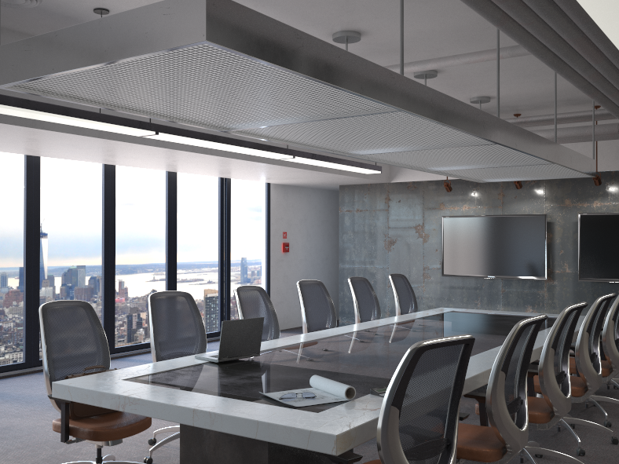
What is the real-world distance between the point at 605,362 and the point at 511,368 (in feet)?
9.59

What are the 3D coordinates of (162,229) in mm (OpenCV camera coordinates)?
(-2120, -34, 9997)

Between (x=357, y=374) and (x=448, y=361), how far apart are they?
126 cm

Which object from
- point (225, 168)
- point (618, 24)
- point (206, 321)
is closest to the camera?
point (618, 24)

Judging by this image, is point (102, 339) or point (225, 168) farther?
point (225, 168)

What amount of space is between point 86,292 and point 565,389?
20.5 ft

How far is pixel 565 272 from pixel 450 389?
7582 millimetres

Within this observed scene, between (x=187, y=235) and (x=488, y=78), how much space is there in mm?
4987

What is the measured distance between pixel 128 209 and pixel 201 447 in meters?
6.17

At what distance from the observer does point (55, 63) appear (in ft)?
10.1

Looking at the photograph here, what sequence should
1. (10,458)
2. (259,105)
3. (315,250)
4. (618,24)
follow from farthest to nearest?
(315,250)
(10,458)
(259,105)
(618,24)

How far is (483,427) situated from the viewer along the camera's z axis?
13.4 ft

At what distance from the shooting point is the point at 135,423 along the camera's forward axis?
4.20 meters

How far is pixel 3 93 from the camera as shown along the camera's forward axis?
5.83 m

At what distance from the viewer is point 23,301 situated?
26.7 ft

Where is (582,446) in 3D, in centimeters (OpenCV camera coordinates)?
(207, 163, 531)

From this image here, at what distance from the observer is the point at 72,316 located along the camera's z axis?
4476 mm

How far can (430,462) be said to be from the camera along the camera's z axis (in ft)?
10.0

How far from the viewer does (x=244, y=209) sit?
11452mm

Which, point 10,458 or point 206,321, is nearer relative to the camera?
point 10,458

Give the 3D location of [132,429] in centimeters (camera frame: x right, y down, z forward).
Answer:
(-107, 119, 417)

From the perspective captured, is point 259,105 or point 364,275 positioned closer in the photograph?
point 259,105

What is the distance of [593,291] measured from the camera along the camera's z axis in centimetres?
986
